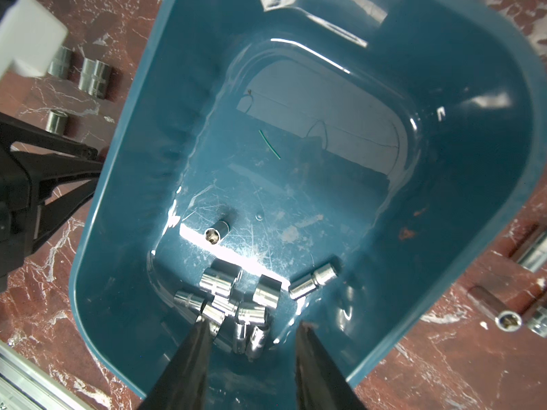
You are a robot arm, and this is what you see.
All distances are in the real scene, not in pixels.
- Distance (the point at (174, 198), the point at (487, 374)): 25.6 centimeters
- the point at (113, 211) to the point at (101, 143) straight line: 9.1 centimeters
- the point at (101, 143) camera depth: 18.7 centimeters
